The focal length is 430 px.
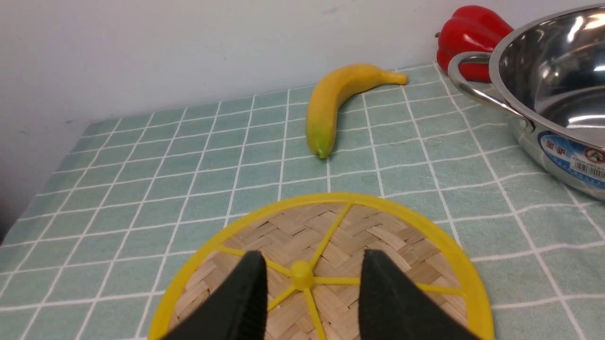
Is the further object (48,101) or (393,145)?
(48,101)

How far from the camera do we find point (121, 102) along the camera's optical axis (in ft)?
2.033

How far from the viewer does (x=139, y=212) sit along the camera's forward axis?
0.437 m

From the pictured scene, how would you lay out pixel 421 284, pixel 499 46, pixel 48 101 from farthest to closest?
1. pixel 48 101
2. pixel 499 46
3. pixel 421 284

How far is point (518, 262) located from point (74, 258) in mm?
376

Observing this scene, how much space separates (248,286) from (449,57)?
470 mm

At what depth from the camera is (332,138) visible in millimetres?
441

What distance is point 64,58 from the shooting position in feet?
1.896

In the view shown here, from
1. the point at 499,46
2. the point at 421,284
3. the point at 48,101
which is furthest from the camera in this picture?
the point at 48,101

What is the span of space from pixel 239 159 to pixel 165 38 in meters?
0.208

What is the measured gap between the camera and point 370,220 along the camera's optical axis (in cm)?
33.1

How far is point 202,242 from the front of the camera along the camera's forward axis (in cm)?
38.0

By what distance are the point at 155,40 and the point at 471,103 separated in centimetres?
39.9

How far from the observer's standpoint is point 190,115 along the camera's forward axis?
597mm

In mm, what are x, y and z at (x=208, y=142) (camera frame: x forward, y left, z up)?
(525, 118, 41)

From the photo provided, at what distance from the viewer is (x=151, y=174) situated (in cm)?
49.2

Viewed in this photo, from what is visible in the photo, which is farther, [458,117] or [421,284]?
[458,117]

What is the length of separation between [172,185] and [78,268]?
0.403 ft

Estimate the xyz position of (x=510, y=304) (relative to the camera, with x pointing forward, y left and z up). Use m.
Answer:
(0.270, -0.130, -0.081)

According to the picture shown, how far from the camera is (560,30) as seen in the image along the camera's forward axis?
1.395 feet

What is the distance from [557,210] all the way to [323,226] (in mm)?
177

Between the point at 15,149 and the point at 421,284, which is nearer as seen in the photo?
the point at 421,284

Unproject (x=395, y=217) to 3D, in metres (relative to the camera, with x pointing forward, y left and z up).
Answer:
(0.328, -0.070, -0.033)
